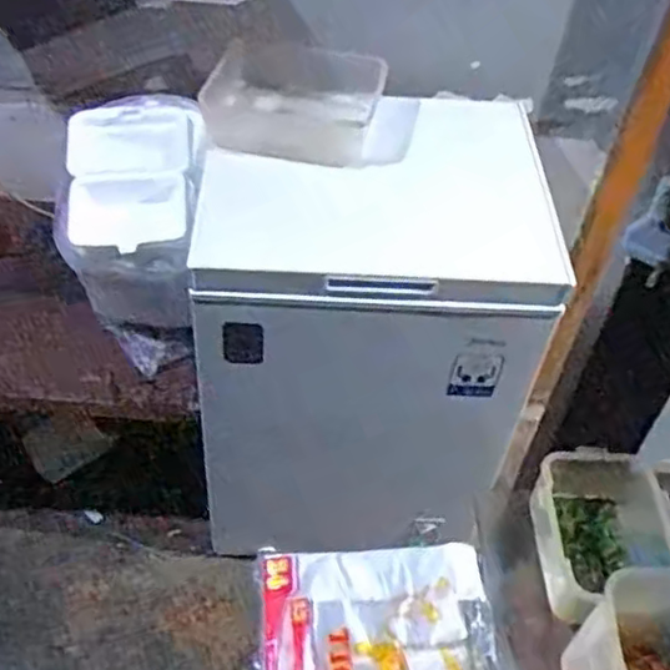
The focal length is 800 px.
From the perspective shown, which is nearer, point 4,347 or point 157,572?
point 4,347

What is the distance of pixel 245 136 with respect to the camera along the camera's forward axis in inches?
54.87

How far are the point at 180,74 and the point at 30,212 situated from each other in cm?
44.5

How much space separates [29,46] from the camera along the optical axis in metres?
1.43

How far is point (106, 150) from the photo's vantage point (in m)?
1.38

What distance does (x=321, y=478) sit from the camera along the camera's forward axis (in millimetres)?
1581

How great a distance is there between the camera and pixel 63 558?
175.0cm

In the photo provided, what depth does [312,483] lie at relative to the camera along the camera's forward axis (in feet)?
5.21

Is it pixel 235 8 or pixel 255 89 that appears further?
pixel 255 89

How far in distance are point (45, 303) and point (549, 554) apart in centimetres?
116.6

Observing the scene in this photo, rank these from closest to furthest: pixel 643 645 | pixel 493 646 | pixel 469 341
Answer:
pixel 643 645, pixel 493 646, pixel 469 341

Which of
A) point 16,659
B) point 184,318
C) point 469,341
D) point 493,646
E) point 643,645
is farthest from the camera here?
point 16,659

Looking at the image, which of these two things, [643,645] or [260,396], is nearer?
[643,645]

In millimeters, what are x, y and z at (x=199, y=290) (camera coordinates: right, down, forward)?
(-199, -65, 1166)

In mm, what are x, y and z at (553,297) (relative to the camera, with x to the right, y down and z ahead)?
(309, -53, 1141)

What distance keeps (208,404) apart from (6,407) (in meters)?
0.37

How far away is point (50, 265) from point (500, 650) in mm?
1137

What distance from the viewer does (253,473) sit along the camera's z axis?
61.35 inches

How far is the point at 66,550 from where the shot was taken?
5.751 feet

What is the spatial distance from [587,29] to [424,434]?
0.82 metres

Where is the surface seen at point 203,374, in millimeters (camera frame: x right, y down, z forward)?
(-218, 67, 1325)

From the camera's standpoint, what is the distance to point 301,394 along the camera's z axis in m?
1.38

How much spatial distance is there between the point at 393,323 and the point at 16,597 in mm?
1062
